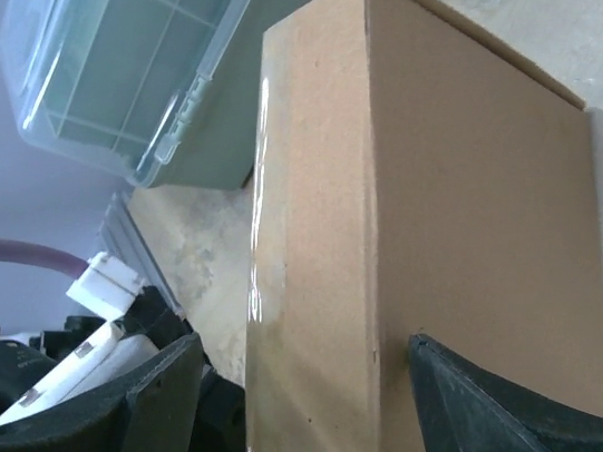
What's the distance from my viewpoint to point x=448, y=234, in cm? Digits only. 17.6
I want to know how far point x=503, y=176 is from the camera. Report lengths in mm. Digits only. 207
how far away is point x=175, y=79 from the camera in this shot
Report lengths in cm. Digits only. 38.9
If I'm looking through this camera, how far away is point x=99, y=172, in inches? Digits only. 28.0
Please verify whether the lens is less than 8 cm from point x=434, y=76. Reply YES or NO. NO.
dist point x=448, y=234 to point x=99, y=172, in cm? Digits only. 64.3
